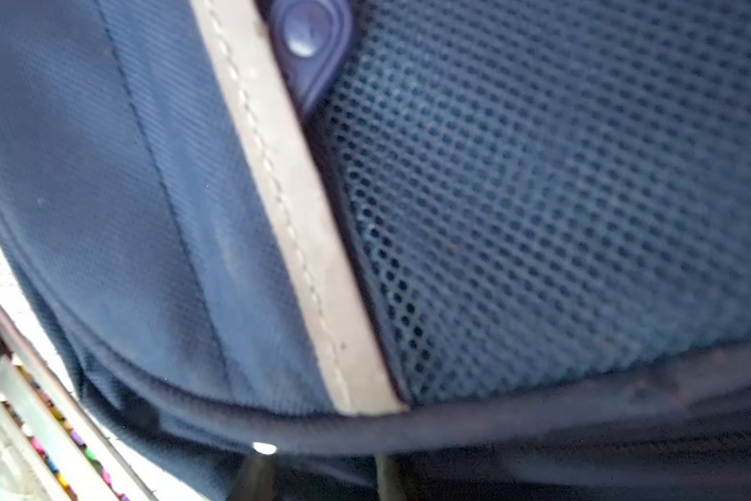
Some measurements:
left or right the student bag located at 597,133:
Right
